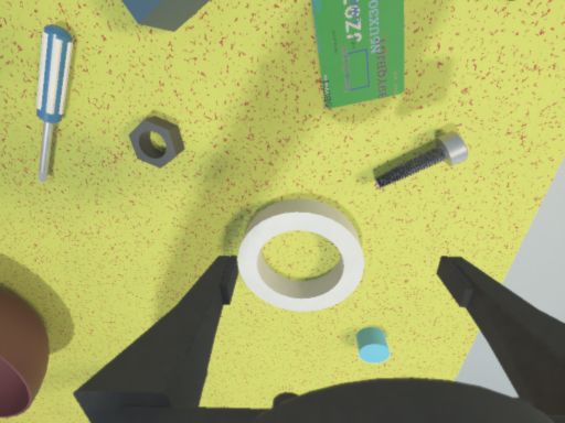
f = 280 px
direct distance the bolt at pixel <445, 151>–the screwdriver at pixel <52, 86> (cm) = 28
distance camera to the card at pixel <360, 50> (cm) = 18
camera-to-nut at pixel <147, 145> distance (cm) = 22
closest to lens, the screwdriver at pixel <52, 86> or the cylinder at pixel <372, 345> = screwdriver
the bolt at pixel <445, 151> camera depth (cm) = 19
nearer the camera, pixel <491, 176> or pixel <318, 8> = pixel <318, 8>
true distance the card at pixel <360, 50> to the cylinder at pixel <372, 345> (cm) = 27
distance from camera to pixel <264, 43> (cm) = 18
